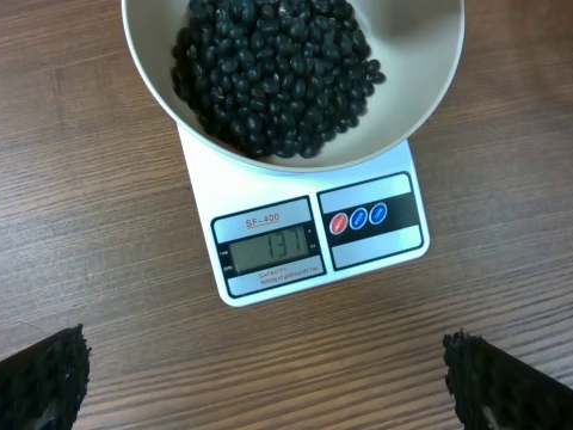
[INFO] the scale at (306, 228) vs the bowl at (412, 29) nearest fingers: The scale
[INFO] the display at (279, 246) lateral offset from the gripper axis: 2mm to the right
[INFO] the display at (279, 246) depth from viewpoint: 261mm
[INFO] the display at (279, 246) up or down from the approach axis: Down
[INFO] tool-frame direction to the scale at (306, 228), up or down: Down
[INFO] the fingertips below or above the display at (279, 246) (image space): Below
